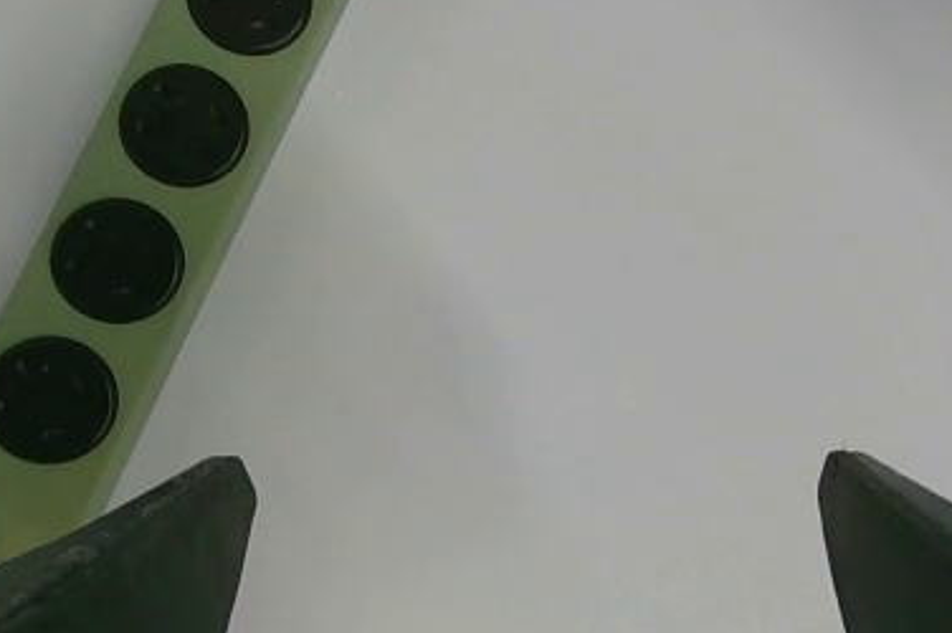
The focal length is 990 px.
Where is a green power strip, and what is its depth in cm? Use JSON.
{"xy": [69, 373], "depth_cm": 28.9}
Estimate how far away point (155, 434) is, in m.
0.319
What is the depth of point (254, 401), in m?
0.326
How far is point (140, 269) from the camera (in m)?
0.294
